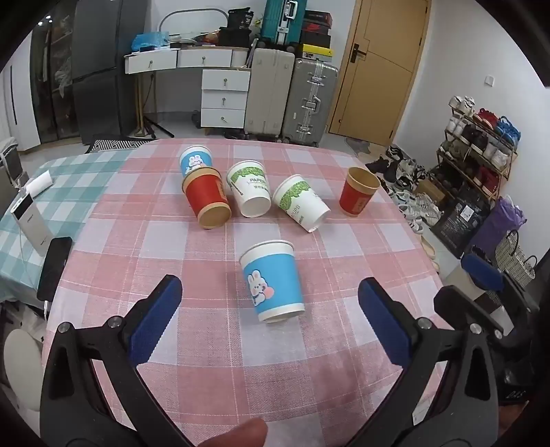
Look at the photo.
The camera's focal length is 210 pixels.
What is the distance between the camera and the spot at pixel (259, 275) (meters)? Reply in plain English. Looking through the camera, the spot at pixel (259, 275) is about 0.233 meters away.
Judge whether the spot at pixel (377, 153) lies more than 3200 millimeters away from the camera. no
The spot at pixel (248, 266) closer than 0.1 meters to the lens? no
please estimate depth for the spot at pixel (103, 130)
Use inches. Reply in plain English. The spot at pixel (103, 130) appears at a camera distance of 54.1 inches.
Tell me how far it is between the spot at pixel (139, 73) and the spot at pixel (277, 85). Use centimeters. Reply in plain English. Taking depth into account, the spot at pixel (139, 73) and the spot at pixel (277, 85) are 114.6 centimeters apart.
